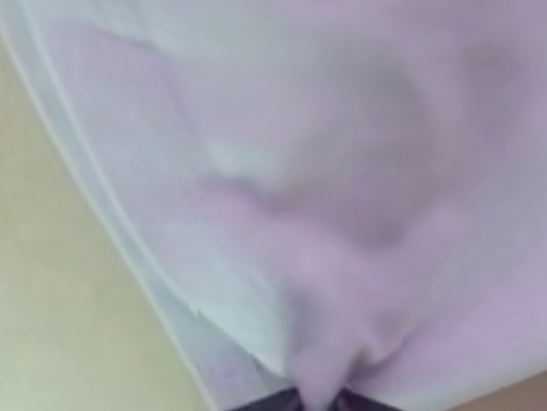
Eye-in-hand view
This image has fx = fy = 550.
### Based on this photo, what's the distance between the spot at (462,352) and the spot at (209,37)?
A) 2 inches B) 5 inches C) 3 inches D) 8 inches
C

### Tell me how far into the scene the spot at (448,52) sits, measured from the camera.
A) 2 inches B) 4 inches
B

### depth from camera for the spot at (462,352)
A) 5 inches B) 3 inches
A

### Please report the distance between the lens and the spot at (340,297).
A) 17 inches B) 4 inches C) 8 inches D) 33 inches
B

